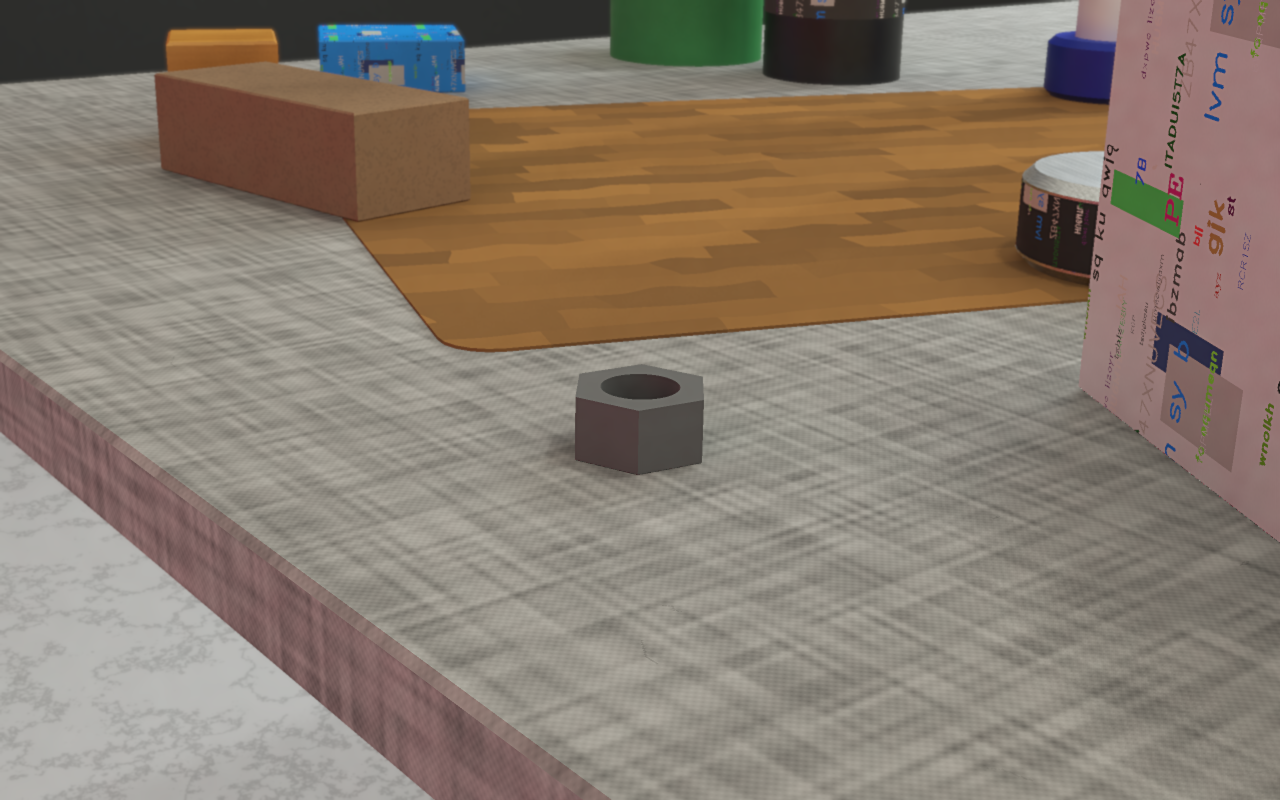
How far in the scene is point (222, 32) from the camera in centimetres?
81.0

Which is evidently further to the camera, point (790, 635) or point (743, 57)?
point (743, 57)

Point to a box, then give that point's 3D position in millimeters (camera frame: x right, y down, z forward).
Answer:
(315,138), at (-129, -104, 663)

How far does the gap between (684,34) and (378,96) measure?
44.6 centimetres

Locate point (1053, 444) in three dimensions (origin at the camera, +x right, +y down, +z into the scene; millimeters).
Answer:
(109, 12, 438)

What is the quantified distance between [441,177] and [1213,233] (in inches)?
14.18

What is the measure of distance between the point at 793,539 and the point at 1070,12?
119.9 centimetres

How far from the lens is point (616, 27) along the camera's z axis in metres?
1.120

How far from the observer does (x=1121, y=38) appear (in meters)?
0.446

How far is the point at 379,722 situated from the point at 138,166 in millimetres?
489

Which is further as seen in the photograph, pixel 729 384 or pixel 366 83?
pixel 366 83

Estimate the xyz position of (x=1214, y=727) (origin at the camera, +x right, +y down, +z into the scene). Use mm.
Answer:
(104, 59, 301)

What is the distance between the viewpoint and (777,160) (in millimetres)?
793

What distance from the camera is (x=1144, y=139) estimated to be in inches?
17.14

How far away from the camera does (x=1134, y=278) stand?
17.48 inches

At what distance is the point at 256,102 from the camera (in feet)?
2.246

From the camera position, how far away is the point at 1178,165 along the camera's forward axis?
41.8 cm

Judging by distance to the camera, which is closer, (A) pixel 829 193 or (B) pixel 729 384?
(B) pixel 729 384
